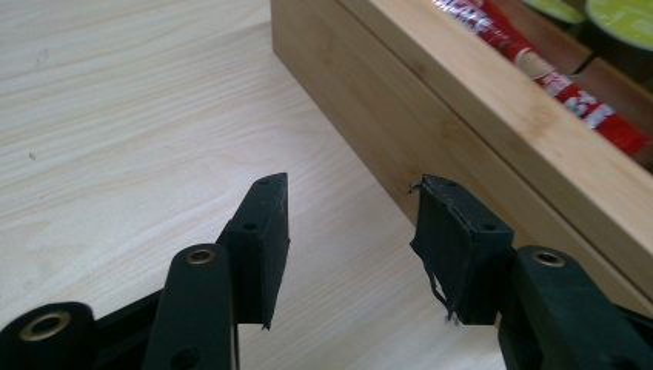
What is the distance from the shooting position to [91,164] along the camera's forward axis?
7.11 inches

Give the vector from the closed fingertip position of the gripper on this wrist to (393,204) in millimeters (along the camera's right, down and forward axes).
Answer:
(27, 4, 71)

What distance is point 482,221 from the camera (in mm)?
76

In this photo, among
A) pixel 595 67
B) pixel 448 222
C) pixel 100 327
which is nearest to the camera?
pixel 100 327

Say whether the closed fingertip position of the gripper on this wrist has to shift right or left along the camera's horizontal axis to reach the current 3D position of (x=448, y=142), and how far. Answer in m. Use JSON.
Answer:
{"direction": "right", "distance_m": 0.037}

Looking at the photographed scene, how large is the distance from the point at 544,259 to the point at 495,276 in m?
0.011

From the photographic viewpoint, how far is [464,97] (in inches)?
4.44

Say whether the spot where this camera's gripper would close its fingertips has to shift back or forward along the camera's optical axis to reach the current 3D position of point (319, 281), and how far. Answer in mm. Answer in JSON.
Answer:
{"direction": "forward", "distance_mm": 47}

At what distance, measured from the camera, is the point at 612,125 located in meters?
0.122

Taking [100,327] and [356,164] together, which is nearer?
[100,327]

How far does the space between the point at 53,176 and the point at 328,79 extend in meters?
0.156

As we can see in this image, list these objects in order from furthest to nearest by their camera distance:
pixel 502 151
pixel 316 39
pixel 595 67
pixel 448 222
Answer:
1. pixel 316 39
2. pixel 595 67
3. pixel 502 151
4. pixel 448 222

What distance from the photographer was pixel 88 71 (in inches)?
8.42

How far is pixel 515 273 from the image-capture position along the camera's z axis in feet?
0.226

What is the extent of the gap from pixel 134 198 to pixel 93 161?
35 millimetres

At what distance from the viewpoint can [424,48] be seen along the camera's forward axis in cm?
11.8

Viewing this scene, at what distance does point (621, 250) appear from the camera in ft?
0.294

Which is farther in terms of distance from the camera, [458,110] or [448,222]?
[458,110]

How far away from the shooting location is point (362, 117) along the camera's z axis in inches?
6.86

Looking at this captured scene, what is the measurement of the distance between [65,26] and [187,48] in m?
0.088

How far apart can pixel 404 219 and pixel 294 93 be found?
108 mm

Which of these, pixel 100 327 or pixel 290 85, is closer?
pixel 100 327

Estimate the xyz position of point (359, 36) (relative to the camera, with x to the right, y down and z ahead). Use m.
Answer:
(0.015, -0.065, 0.147)

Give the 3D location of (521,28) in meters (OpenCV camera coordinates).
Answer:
(0.094, -0.074, 0.158)

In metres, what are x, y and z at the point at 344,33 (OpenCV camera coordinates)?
(0.009, -0.071, 0.156)

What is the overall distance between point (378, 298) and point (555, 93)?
0.370ft

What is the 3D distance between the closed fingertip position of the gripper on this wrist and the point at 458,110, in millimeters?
49
